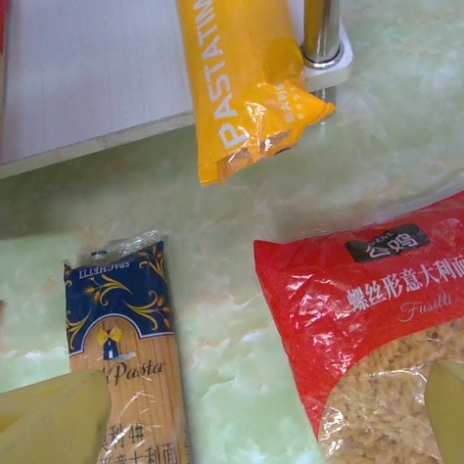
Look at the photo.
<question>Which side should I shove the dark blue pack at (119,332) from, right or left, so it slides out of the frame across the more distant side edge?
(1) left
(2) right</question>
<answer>1</answer>
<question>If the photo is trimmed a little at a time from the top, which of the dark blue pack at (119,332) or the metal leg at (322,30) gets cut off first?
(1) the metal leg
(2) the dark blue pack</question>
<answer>1</answer>
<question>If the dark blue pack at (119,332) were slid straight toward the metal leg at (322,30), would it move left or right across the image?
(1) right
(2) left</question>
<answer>1</answer>
